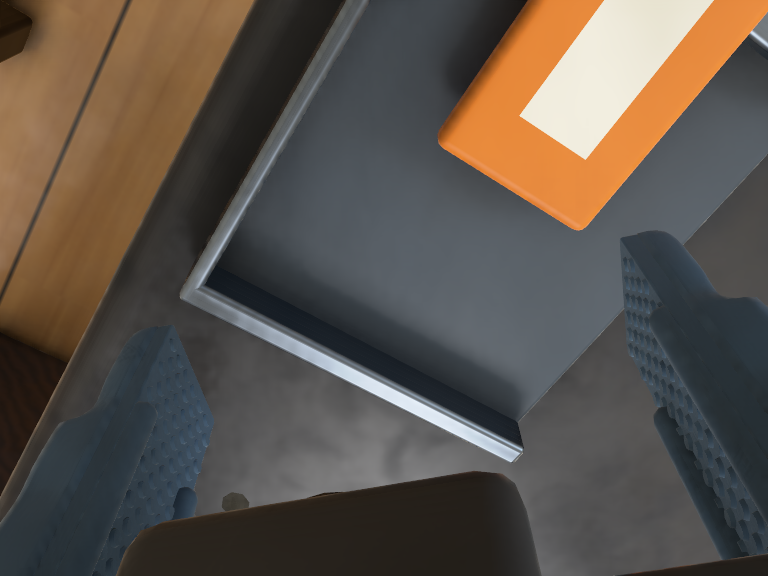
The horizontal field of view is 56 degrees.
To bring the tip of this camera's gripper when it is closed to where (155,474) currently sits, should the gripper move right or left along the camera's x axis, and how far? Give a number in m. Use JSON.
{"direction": "left", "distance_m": 0.046}

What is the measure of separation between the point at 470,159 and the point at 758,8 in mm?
73

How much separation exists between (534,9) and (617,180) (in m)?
0.049

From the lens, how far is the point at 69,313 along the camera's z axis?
3.530 ft

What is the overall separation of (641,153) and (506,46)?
45mm

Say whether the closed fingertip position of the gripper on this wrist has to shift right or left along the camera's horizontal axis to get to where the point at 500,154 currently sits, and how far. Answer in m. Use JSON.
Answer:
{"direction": "right", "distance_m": 0.025}

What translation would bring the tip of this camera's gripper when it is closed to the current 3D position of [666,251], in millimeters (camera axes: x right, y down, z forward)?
(49, -17, -22)

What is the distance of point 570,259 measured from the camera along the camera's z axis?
215mm

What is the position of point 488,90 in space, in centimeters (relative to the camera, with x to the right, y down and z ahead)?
(2.5, -4.8, 17.4)

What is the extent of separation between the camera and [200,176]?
0.692 feet

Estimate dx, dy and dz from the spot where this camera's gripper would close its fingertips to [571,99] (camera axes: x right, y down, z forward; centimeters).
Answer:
(4.1, -5.6, 1.8)

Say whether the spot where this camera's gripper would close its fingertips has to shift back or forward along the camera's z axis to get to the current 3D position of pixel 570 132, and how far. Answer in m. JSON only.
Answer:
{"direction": "forward", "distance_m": 0.022}

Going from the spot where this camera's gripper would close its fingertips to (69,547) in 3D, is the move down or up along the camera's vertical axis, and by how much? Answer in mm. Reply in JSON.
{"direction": "down", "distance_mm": 27}

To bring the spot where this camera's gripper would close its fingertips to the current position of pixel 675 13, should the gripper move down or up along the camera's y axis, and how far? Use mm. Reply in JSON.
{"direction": "up", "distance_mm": 73}

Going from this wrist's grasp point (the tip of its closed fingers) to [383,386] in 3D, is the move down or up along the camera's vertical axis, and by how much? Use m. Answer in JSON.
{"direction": "down", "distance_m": 0.020}

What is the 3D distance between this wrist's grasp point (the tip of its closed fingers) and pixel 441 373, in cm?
8.1

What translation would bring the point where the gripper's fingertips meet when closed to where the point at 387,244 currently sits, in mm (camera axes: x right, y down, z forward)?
(-3, -23, 55)

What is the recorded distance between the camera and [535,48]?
17.0cm

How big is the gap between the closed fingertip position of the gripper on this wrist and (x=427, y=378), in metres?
0.079

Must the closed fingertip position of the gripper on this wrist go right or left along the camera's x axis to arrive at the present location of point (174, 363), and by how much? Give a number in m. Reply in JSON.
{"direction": "left", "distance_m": 0.048}
